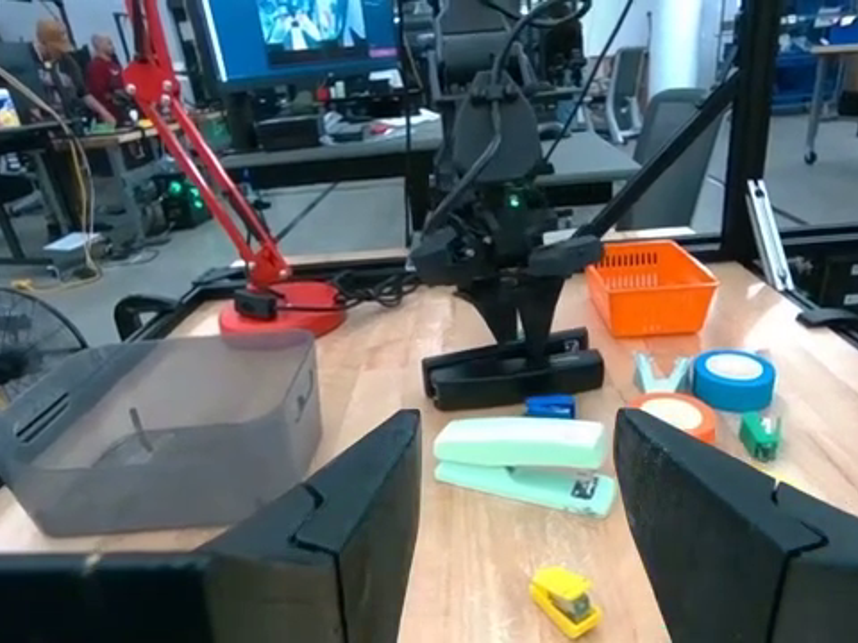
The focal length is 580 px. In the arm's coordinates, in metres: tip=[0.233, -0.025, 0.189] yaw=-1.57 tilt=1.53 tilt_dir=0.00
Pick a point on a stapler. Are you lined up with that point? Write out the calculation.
Stapler: pixel (519, 458)
Where the gripper would land if it went straight down: below the image
Gap right in the image ≈ 0.014 m
Gap up in the image ≈ 0.215 m
Image right, in the arm's axes = (cos(yaw), sin(yaw)) = (cos(-1.57), sin(-1.57)) = (0.001, -1.000)
Image up, in the arm's axes = (-sin(yaw), cos(yaw)) = (1.000, 0.001)
Move = gap right × image right + gap up × image up = 0.014 × (0.001, -1.000) + 0.215 × (1.000, 0.001) = (0.215, -0.014) m
Goal = tip + move = (0.233, -0.025) + (0.215, -0.014) = (0.448, -0.039) m
Length of the move = √(0.215² + (-0.014)²) = 0.215 m
Lined up (within 0.02 m)? 0.215 ≥ 0.02, so no
